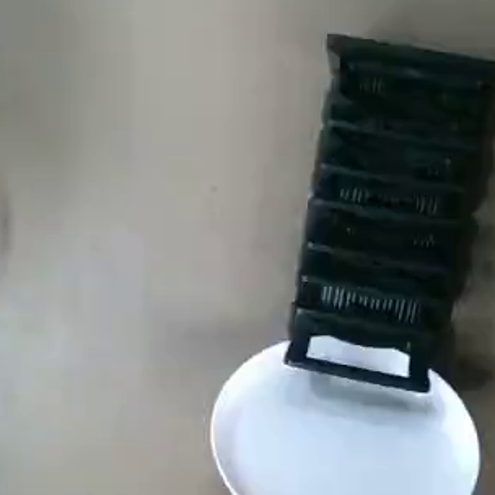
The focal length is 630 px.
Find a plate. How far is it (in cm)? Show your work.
Location: (355, 469)
Edges: (212, 431), (476, 483)
Size in the image = sqrt((476 - 212)^2 + (483 - 431)^2) = 269 px
Actual size: about 17.8 cm
Depth = focal length * actual size / size in the image = 630 * 17.8 / 269 = 41.7 cm
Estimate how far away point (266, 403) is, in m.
0.464
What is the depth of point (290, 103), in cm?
48.7
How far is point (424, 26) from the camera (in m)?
0.467
